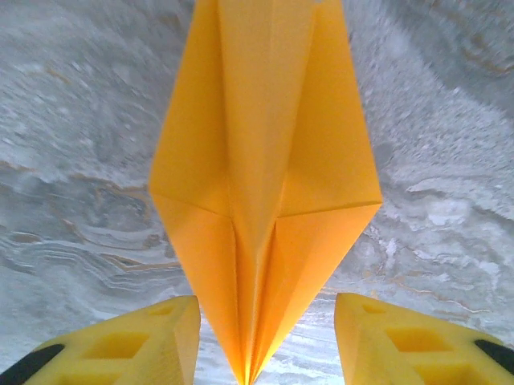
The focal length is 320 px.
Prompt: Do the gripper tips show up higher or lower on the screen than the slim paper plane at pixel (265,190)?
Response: lower

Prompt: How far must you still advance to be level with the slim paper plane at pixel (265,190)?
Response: ~1.4 in

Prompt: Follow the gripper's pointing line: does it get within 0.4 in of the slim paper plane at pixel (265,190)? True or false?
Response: false

